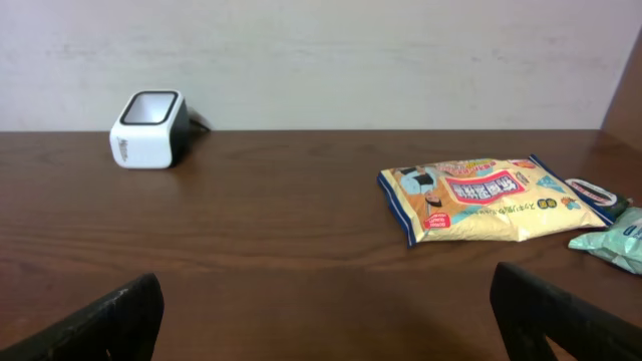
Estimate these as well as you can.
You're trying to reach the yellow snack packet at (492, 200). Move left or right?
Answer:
Right
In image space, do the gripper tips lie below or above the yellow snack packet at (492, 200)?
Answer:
Below
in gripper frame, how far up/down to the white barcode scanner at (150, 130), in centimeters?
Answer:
Down: 5.6 centimeters
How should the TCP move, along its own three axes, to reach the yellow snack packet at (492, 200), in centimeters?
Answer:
Right: 19.4 centimeters, down: 10.1 centimeters, forward: 25.1 centimeters
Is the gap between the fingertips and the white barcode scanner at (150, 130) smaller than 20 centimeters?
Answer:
No
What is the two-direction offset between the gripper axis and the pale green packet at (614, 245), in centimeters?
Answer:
Right: 29.0 centimeters, down: 12.0 centimeters
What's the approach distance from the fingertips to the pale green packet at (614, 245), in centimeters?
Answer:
19.2 centimeters
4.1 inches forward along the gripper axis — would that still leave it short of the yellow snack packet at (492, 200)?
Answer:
Yes
